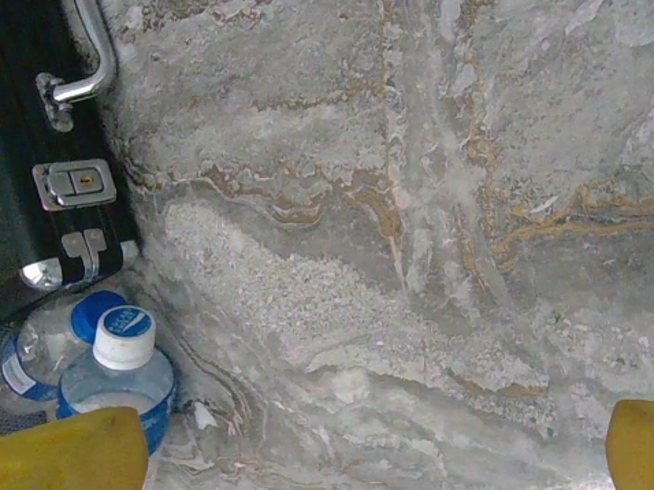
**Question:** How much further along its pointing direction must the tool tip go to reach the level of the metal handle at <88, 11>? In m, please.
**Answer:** 0.253 meters.

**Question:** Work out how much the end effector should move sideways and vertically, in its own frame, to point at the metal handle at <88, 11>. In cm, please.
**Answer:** 16.0 centimeters to the left, then 5.5 centimeters up.

